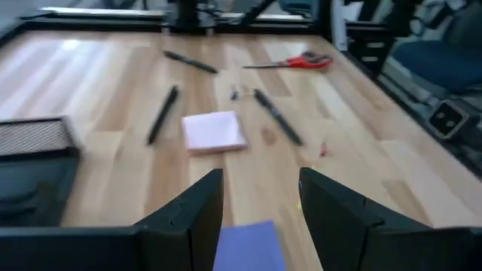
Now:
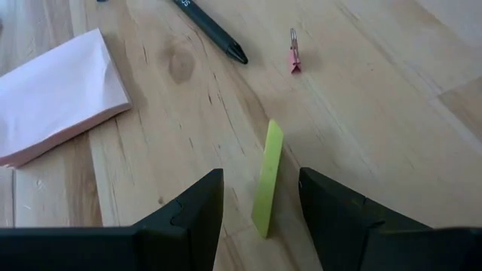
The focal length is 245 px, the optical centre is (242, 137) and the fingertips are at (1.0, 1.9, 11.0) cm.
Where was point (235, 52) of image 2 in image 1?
[296, 140]
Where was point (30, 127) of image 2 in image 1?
[201, 141]
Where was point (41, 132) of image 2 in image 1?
[207, 145]
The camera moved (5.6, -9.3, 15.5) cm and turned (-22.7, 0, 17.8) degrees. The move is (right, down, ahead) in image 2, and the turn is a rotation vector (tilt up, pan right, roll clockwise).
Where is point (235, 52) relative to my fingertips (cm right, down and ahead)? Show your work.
In image 1: (296, 140)
Lens distortion: small
Without the rotation = (296, 140) rotated by (22.7, 0, -17.8) degrees = (283, 21)
Parallax in x = 283 - 235 = 48 px
Pixels from centre = 283 - 242 = 41 px
Depth = (focal length * move right - pixels from centre * move ahead) / parallax = (245 * 5.6 - 41 * 15.5) / 48 = (1372 - 635.5) / 48 = 736.5 / 48 = 15.3 cm
Right of the camera = (x - centre x) * depth / focal length = (235 - 242) * 15.3 / 245 = -0.4 cm
Down from the camera = (y - centre y) * depth / focal length = (52 - 137) * 15.3 / 245 = -5.3 cm
Offset = (right, down, depth) - fingertips = (-0.4, -5.3, 15.3) - (1.0, 1.9, 11.0) = (-1.4, -7.2, 4.3) cm
Between the fingers? no
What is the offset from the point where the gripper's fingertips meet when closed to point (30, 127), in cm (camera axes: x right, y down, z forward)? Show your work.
In image 1: (201, 141)
Lens distortion: small
Without the rotation = (201, 141) rotated by (22.7, 0, -17.8) degrees = (186, 55)
Parallax in x = 186 - 30 = 156 px
Pixels from centre = 186 - 242 = -56 px
Depth = (focal length * move right - pixels from centre * move ahead) / parallax = (245 * 5.6 - (-56) * 15.5) / 156 = (1372 - (-868)) / 156 = 2240 / 156 = 14.4 cm
Right of the camera ≈ -12.7 cm
Down from the camera ≈ -0.6 cm
Offset = (right, down, depth) - fingertips = (-12.7, -0.6, 14.4) - (1.0, 1.9, 11.0) = (-13.7, -2.5, 3.4) cm
Between the fingers? no
